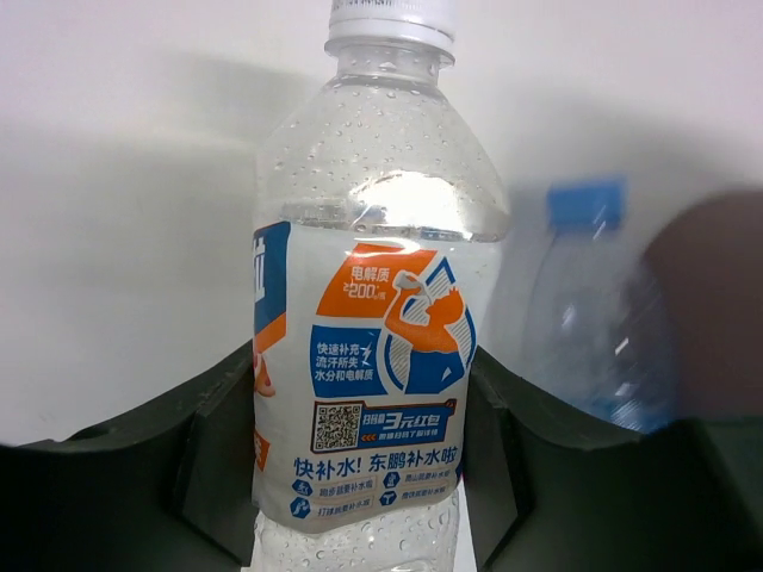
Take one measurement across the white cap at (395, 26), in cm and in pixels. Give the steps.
Actual span ≈ 2.9 cm
Edge pixels: (329, 26), (454, 26)
Apparent span = 454 - 329 = 125 px
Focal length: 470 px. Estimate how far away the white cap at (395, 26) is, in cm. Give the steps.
Depth = focal length × actual span / apparent span = 470 × 2.9 / 125 = 10.9 cm
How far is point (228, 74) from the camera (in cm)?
19.8
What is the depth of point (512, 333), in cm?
23.8
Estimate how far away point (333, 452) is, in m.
0.10
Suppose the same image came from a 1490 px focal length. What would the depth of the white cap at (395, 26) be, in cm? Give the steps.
Depth = focal length × actual span / apparent span = 1490 × 2.9 / 125 = 34.6 cm
